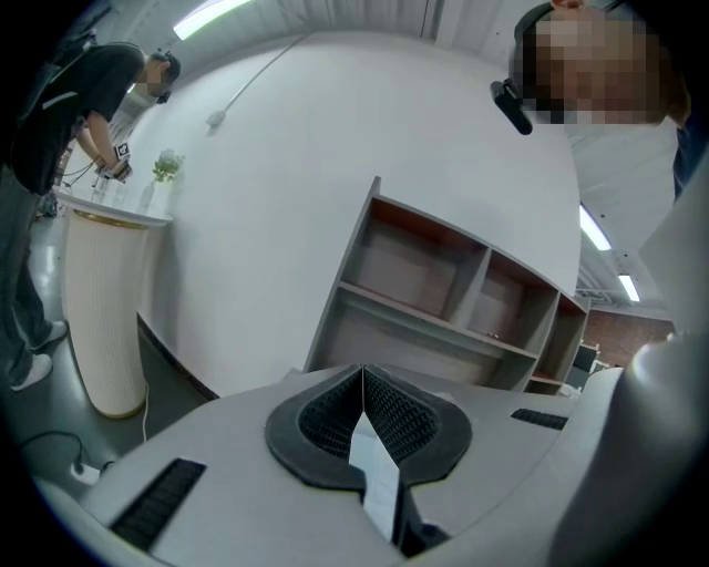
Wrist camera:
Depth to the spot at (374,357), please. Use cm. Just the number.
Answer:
48.6
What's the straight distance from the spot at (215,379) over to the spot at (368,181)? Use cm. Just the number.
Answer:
99.8
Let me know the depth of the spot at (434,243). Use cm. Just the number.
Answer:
46.6
